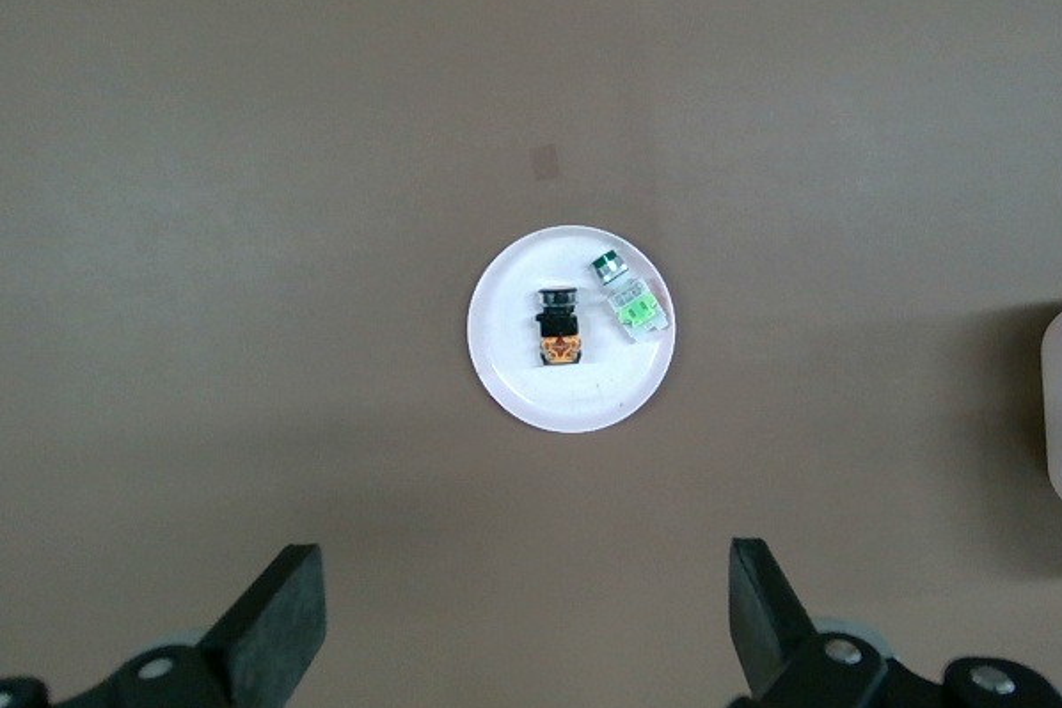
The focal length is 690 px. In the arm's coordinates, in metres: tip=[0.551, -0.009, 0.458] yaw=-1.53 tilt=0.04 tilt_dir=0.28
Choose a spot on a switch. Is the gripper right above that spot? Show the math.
Switch: pixel (563, 330)
Going straight down, the gripper lands at: (568, 344)
Offset right in the picture ≈ -0.004 m
Offset up in the picture ≈ 0.012 m
Picture right, in the arm's axes = (cos(yaw), sin(yaw)) = (cos(-1.53), sin(-1.53)) = (0.041, -0.999)
Picture up, in the arm's axes = (-sin(yaw), cos(yaw)) = (0.999, 0.041)
Move = offset right * picture right + offset up * picture up = -0.004 * (0.041, -0.999) + 0.012 * (0.999, 0.041) = (0.012, 0.004) m
Goal = tip + move = (0.551, -0.009) + (0.012, 0.004) = (0.563, -0.005) m
Distance to move = sqrt(0.012^2 + 0.004^2) = 0.013 m
Lined up (within 0.02 m)? 0.013 < 0.02, so yes
